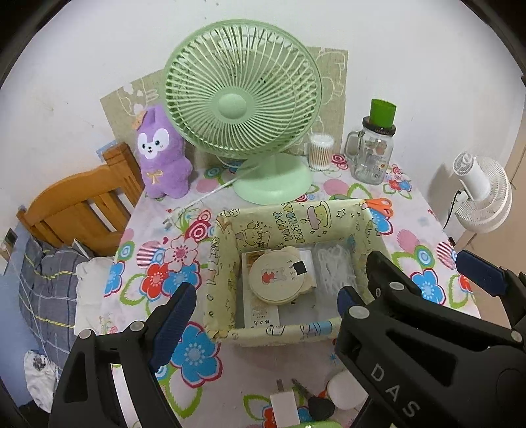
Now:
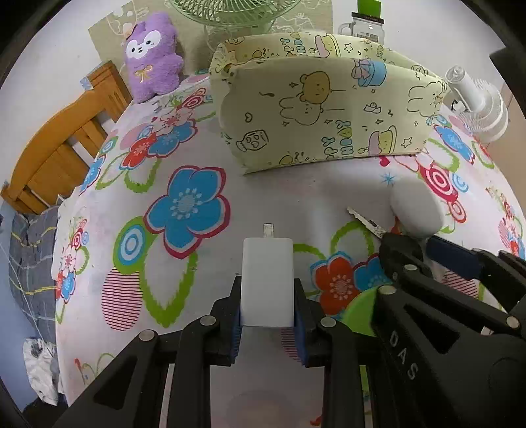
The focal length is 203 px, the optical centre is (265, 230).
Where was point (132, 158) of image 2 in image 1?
[149, 287]
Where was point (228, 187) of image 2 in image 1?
[222, 352]
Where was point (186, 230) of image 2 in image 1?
[195, 373]
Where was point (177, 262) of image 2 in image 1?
[190, 389]
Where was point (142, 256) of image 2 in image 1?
[167, 378]
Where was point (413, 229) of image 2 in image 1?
[331, 398]
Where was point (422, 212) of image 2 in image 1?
[342, 390]
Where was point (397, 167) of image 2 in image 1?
hidden
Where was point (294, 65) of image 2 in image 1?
[257, 340]
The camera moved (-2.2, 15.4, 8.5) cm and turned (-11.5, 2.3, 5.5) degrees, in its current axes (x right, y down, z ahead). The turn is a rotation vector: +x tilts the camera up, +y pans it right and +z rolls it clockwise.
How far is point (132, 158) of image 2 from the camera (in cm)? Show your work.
Match in image 1: (149, 287)
Lens distortion: too large to triangulate
Depth by eye ≈ 22.0 cm
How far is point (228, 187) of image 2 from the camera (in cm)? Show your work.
Match in image 1: (222, 352)
Lens distortion: too large to triangulate
Depth by eye ≈ 17.0 cm
